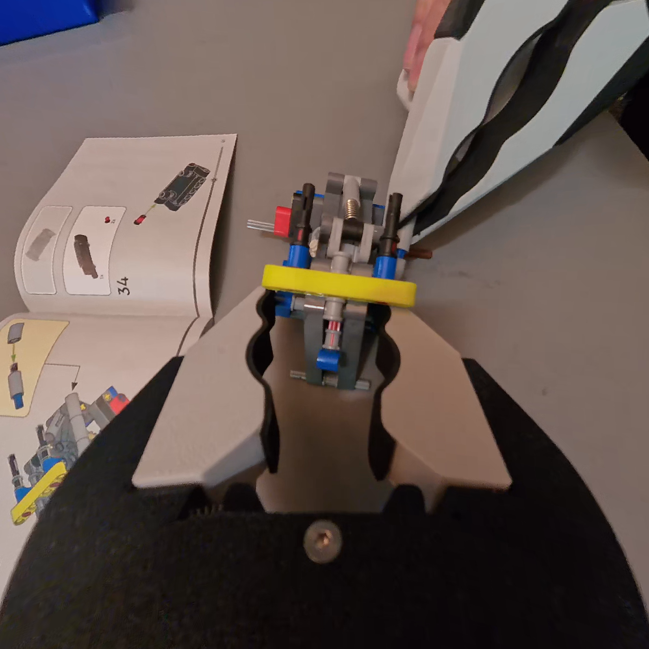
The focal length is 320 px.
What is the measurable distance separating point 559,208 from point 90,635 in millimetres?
246

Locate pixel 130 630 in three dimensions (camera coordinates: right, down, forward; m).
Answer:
(-0.025, 0.040, 0.042)

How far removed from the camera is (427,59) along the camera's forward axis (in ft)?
0.348

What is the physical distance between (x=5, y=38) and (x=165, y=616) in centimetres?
40.2

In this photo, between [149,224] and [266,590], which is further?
[149,224]

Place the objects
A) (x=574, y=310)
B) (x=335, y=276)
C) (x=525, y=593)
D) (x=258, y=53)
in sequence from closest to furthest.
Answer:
(x=525, y=593) → (x=335, y=276) → (x=574, y=310) → (x=258, y=53)

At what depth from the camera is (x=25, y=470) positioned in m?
0.141

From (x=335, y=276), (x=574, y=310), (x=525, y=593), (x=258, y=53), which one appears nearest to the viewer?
(x=525, y=593)

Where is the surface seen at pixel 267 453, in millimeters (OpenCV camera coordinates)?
(-13, 29, 72)

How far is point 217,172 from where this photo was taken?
197mm

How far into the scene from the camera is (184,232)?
0.174m

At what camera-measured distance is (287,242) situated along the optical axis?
0.187 m

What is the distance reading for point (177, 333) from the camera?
0.160 m

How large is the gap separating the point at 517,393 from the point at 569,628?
0.425 ft

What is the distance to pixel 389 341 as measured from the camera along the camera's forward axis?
10.1cm

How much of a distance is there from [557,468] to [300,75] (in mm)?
272

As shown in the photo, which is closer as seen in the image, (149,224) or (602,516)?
(602,516)

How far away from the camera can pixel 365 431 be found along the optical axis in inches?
6.03

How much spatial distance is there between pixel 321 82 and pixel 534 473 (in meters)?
0.262

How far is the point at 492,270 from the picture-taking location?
17.5cm

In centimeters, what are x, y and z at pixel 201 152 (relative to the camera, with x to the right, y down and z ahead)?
(-8.0, -11.2, 20.6)

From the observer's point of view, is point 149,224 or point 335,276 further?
point 149,224

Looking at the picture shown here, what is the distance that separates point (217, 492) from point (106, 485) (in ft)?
0.068
